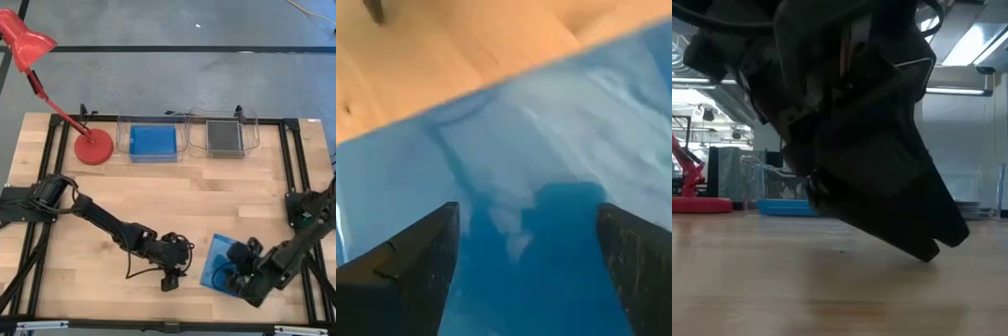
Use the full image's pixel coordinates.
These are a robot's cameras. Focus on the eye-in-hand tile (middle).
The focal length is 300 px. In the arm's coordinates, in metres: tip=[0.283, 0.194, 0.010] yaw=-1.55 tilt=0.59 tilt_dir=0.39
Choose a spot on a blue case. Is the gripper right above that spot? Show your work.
Blue case: at (514, 201)
Spot straight below the gripper: (540, 220)
Gap right in the picture: about -0.012 m
Gap up in the picture: about 0.008 m
Picture right, in the arm's axes = (cos(yaw), sin(yaw)) = (cos(-1.55), sin(-1.55)) = (0.021, -1.000)
Picture up, in the arm's axes = (-sin(yaw), cos(yaw)) = (1.000, 0.021)
Move = gap right * picture right + gap up * picture up = -0.012 * (0.021, -1.000) + 0.008 * (1.000, 0.021) = (0.008, 0.012) m
Goal = tip + move = (0.283, 0.194) + (0.008, 0.012) = (0.291, 0.206) m
Distance to move = sqrt(0.008^2 + 0.012^2) = 0.014 m
Lined up (within 0.02 m)? 0.014 < 0.02, so yes
